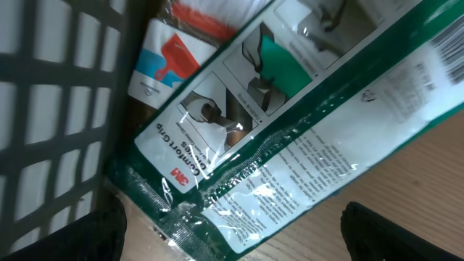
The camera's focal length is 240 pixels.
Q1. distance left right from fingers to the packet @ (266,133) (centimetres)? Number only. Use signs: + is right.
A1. 2.5

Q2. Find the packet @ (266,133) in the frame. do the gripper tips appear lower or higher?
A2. lower

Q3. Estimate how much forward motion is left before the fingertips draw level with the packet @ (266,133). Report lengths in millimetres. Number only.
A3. 88

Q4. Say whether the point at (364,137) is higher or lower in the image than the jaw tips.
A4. higher

